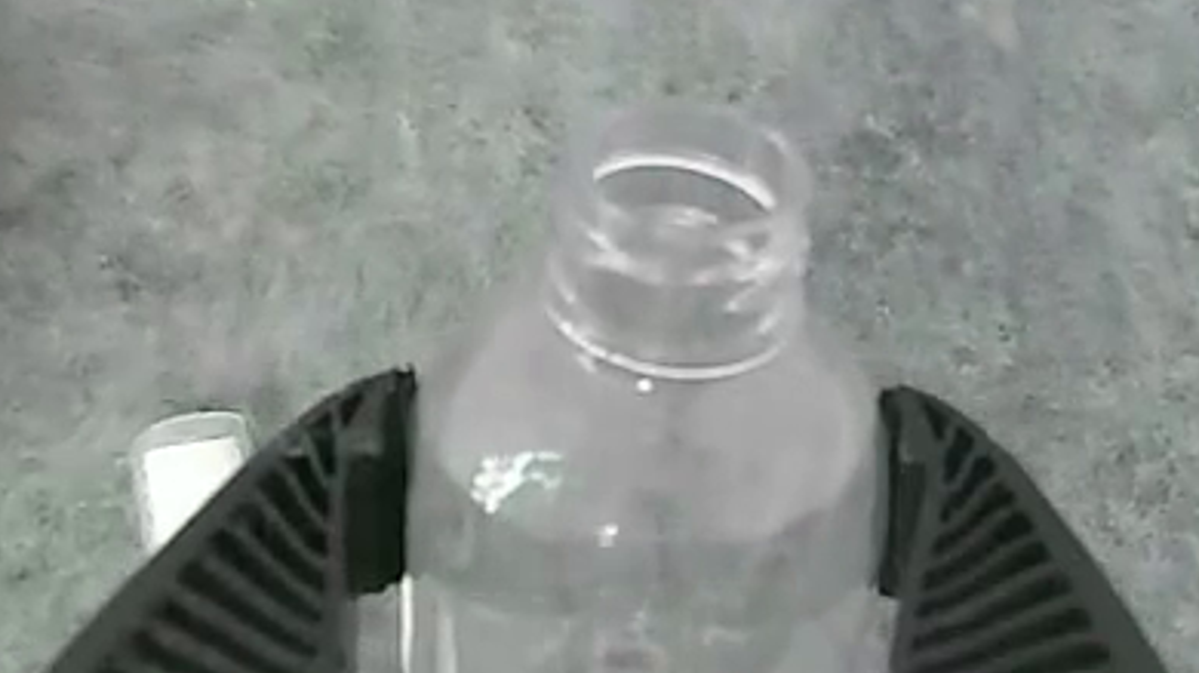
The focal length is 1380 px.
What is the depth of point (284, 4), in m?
0.253
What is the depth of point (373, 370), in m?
0.229
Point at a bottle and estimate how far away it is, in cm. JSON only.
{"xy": [647, 477], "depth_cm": 11.4}
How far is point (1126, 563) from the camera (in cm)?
22.1
